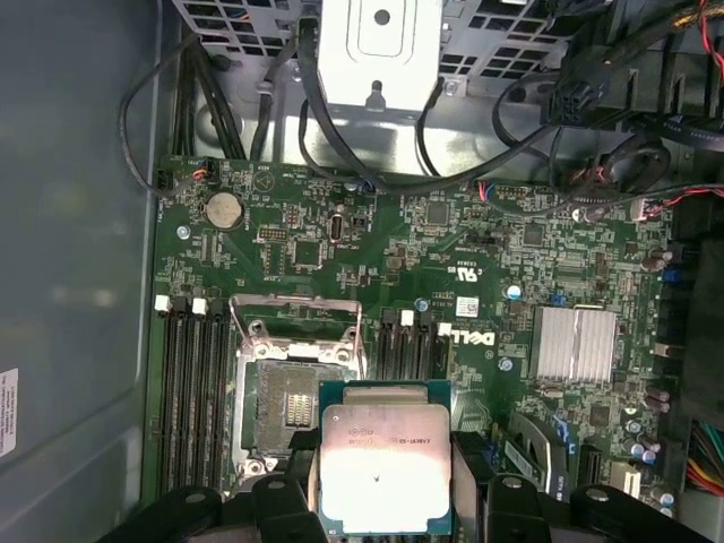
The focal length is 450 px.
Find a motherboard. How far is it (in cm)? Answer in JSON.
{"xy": [476, 296], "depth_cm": 26.7}
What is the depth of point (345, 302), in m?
0.265
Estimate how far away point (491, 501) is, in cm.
9.7
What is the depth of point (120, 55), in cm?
21.0
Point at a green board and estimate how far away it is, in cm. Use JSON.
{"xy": [438, 249], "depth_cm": 26.6}
